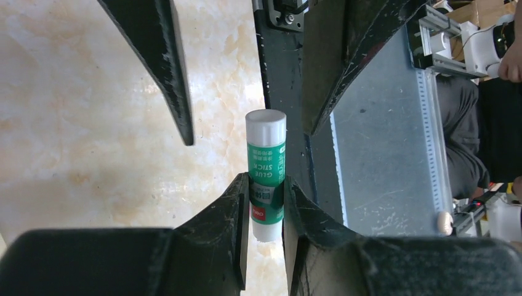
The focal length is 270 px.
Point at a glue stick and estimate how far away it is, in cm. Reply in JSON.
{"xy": [267, 119], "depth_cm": 12.4}
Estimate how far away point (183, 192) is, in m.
0.270
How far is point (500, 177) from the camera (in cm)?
89.1
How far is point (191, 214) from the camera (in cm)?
27.4
